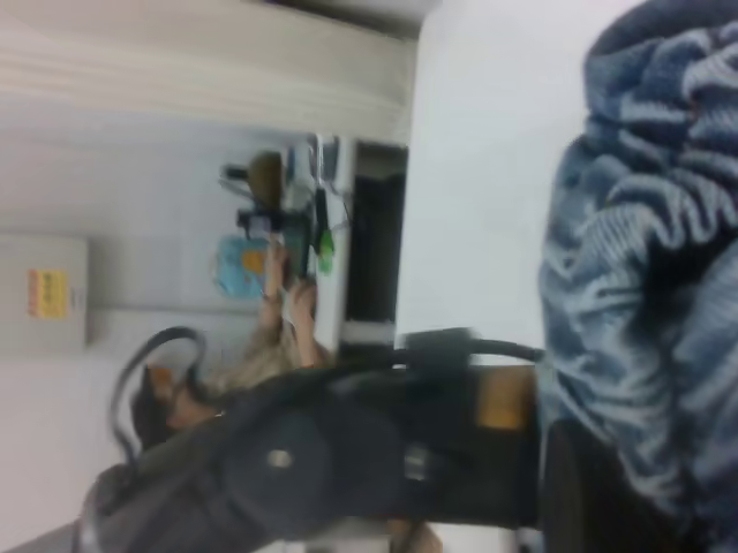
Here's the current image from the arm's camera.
Prompt: the surface at (306,73) or the surface at (51,134) nearer to camera
Response: surface at (306,73)

Prompt: how much deeper in the frame is the surface at (443,48) than the surface at (521,239)
In mm, please. Just the number.
Response: 204

Prompt: The surface at (53,213) and the surface at (51,134): distance (mm)? Just the number.
Response: 326

Prompt: What depth does the camera see the surface at (70,165) at (mm)? Just the number.
Response: 2940

Prompt: From this vantage point, how far off is the surface at (53,213) (mm)? Just the number.
Response: 2946

Prompt: From where this photo was taken, how far away is the surface at (429,90) (mm)? Just the number.
Response: 858

Prompt: So how far is the surface at (70,165) from the surface at (306,73) (mm)? Just the number.
Response: 2310

